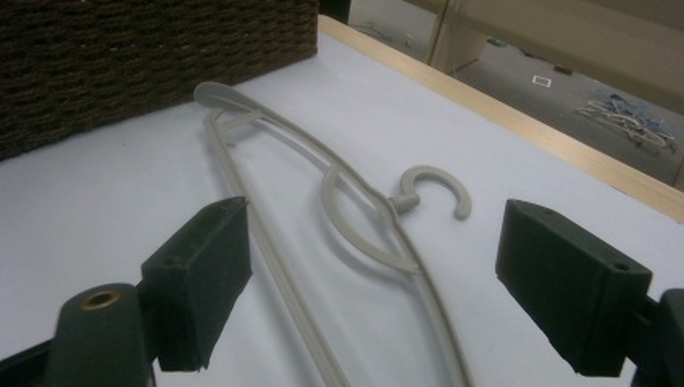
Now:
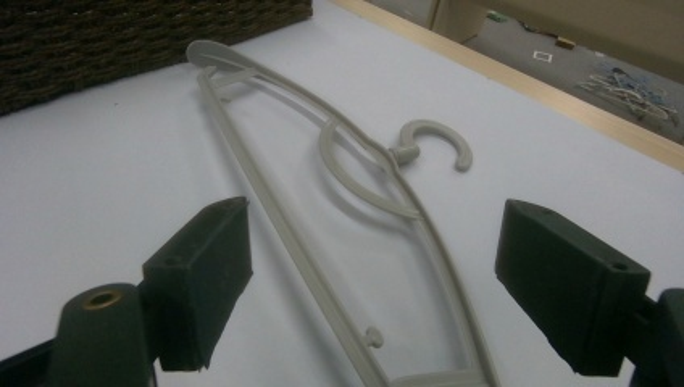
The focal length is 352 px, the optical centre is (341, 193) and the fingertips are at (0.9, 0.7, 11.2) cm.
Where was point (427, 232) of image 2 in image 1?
[426, 288]
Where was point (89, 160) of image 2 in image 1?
[95, 204]
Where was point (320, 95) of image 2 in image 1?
[321, 140]
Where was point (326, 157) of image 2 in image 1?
[327, 204]
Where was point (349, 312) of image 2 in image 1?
[347, 370]
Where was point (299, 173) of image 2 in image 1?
[300, 220]
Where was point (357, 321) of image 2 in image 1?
[355, 381]
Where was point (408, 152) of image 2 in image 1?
[408, 201]
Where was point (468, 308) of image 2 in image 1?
[466, 370]
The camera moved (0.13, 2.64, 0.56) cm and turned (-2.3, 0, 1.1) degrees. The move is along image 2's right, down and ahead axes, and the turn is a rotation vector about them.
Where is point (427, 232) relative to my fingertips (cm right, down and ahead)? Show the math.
Same point in image 1: (426, 288)
Lens distortion: small
With the camera's turn undone = (426, 288) rotated by (2.3, 0, -1.1) degrees = (427, 271)
Disparity in y = 271 - 232 = 39 px
Pixels from centre = 271 - 193 = 78 px
Depth = (focal length * move down - pixels from centre * move ahead) / disparity = (352 * 2.64 - 78 * 0.56) / 39 = (929.28 - 43.68) / 39 = 885.6 / 39 = 22.7 cm
Right of the camera = (x - centre x) * depth / focal length = (427 - 341) * 22.7 / 352 = 5.5 cm
Down from the camera = (y - centre y) * depth / focal length = (232 - 193) * 22.7 / 352 = 2.5 cm
Offset = (right, down, depth) - fingertips = (5.5, 2.5, 22.7) - (0.9, 0.7, 11.2) = (4.6, 1.8, 11.5) cm
Would closing now pinch that exact spot? no
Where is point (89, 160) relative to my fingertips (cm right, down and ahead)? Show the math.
Same point in image 1: (95, 204)
Lens distortion: small
With the camera's turn undone = (95, 204) rotated by (2.3, 0, -1.1) degrees = (95, 195)
Disparity in y = 195 - 160 = 35 px
Pixels from centre = 195 - 193 = 2 px
Depth = (focal length * move down - pixels from centre * move ahead) / disparity = (352 * 2.64 - 2 * 0.56) / 35 = (929.28 - 1.12) / 35 = 928.16 / 35 = 26.5 cm
Right of the camera: about -19.2 cm
Down from the camera: about -2.5 cm
Offset = (right, down, depth) - fingertips = (-19.2, -2.5, 26.5) - (0.9, 0.7, 11.2) = (-20.1, -3.2, 15.3) cm
Would closing now pinch that exact spot? no
